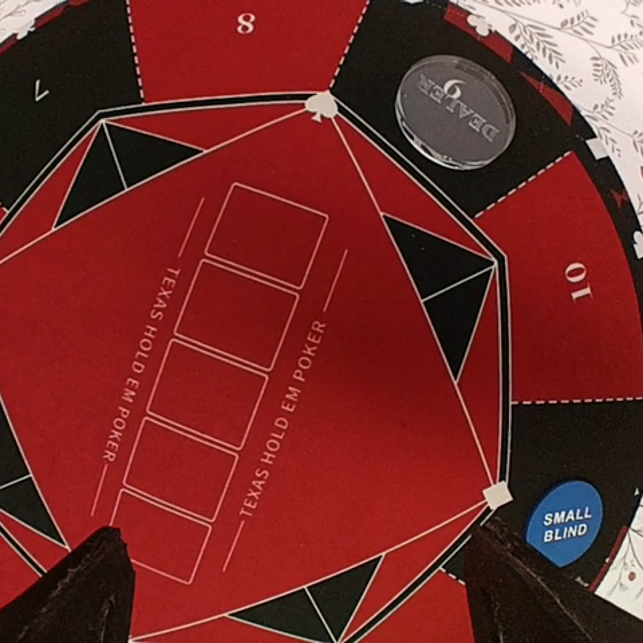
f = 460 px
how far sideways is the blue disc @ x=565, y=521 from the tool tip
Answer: right 13.8 centimetres
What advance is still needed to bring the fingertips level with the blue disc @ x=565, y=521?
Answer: around 6.3 centimetres
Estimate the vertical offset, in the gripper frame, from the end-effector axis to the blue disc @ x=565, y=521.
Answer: down 8.6 centimetres
